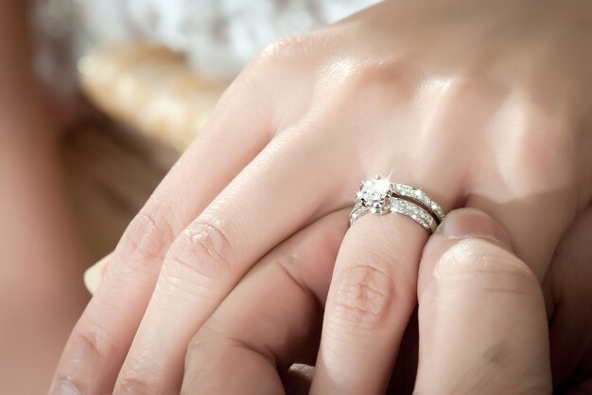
- I want to know how far the point at column 287, row 165 is from the diamond ring near column 396, row 203. A rough figure will do.
- 1 inch
- How far do you reckon the diamond solitaire near column 375, row 194 is from the point at column 177, row 211? A rough figure will do.
- 2 inches
- Where along the depth axis is the diamond ring near column 396, row 203, counting from the camera? A rough figure will do.
- 8 inches
- What's the z-distance of the diamond solitaire near column 375, row 194 from the camera? A rough figure will do.
- 8 inches
- depth of the point at column 581, row 118
A rough figure will do.
- 9 inches
- I want to know how far the point at column 431, row 80 is from the camera. A rough figure will do.
- 9 inches
